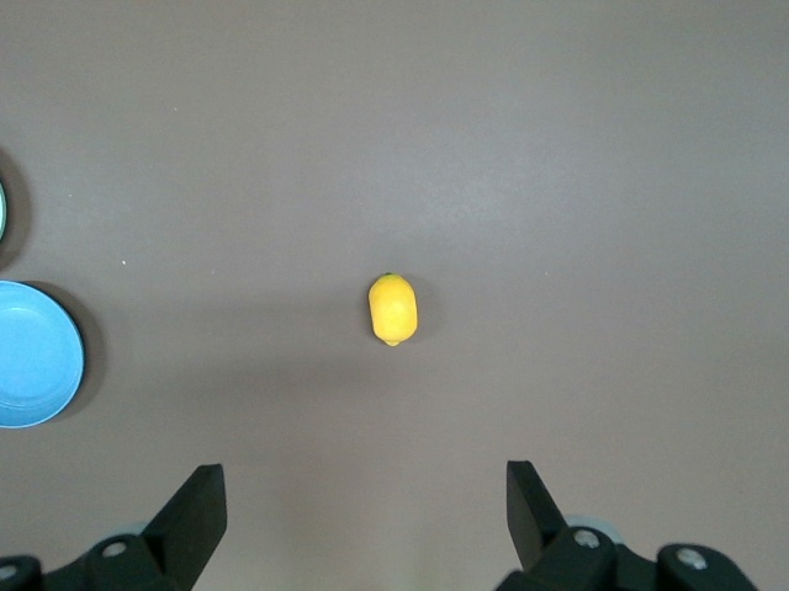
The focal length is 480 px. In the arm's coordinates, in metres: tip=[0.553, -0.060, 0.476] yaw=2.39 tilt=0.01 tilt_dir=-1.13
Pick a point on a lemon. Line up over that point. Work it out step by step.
Lemon: at (392, 298)
Going straight down, the gripper lands at: (389, 308)
Offset right in the picture: about 0.004 m
Offset up in the picture: about 0.012 m
Picture right, in the arm's axes = (cos(yaw), sin(yaw)) = (cos(2.39), sin(2.39)) = (-0.731, 0.683)
Picture up, in the arm's axes = (-sin(yaw), cos(yaw)) = (-0.683, -0.731)
Move = offset right * picture right + offset up * picture up = 0.004 * (-0.731, 0.683) + 0.012 * (-0.683, -0.731) = (-0.011, -0.006) m
Target = tip + move = (0.553, -0.060) + (-0.011, -0.006) = (0.542, -0.066) m
Distance to move = sqrt((-0.011)^2 + (-0.006)^2) = 0.013 m
Already lined up (within 0.02 m)? 0.013 < 0.02, so yes
